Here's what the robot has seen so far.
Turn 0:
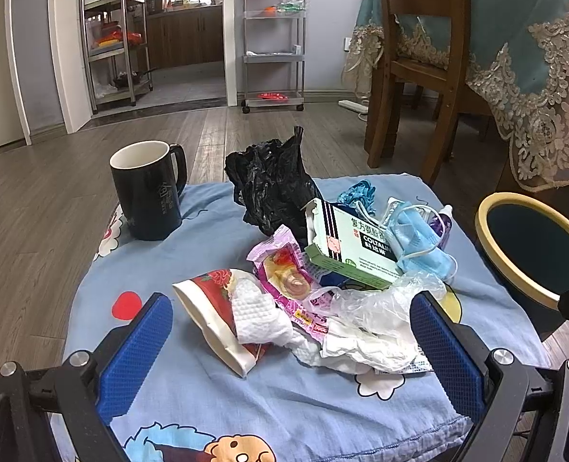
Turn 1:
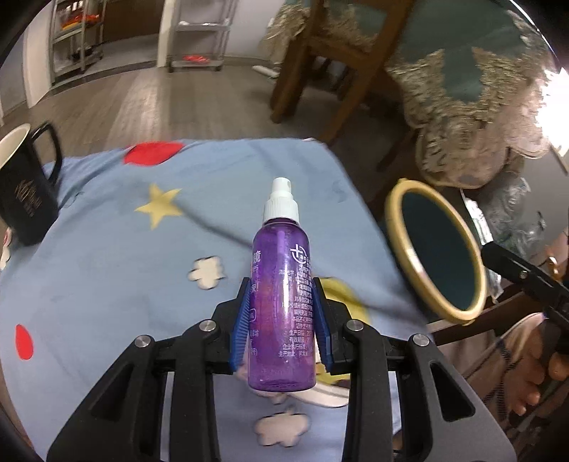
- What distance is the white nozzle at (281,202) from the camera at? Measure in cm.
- Roughly 13.0 centimeters.
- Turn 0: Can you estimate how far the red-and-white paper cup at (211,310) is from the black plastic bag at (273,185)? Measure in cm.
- About 13.0 centimeters, straight-line.
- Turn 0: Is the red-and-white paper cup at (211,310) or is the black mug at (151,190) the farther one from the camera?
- The black mug is more distant.
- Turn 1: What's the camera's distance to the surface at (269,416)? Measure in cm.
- Around 13.1 centimeters.
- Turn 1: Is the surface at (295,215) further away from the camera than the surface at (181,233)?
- no
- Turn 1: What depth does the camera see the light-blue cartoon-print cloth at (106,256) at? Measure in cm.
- Approximately 15.8 centimeters.
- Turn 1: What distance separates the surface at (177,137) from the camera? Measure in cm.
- The surface at (177,137) sits about 62.3 centimeters away.
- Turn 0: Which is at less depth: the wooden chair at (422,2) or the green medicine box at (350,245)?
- The nearer one is the green medicine box.
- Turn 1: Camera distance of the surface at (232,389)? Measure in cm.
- Maybe 13.8 centimeters.
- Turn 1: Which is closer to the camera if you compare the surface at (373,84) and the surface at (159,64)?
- The nearer one is the surface at (373,84).
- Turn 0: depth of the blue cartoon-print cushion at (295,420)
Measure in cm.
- Looks like 20.0 centimeters.
